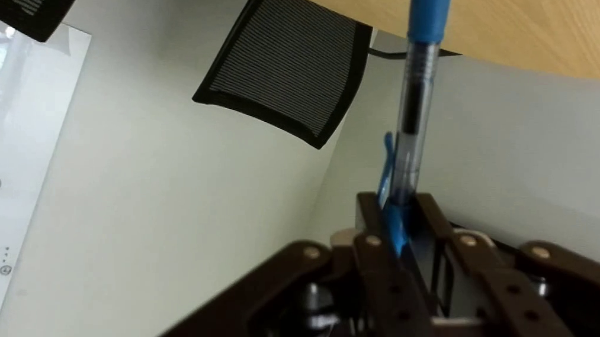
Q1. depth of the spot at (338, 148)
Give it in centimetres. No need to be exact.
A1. 214 cm

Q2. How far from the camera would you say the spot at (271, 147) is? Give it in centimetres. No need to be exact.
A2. 192 cm

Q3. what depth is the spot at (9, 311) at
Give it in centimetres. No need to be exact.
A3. 145 cm

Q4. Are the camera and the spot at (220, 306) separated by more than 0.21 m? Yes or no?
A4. no

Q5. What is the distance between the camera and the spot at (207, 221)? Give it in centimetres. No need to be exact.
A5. 182 cm

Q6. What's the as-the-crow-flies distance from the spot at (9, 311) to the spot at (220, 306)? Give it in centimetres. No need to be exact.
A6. 170 cm

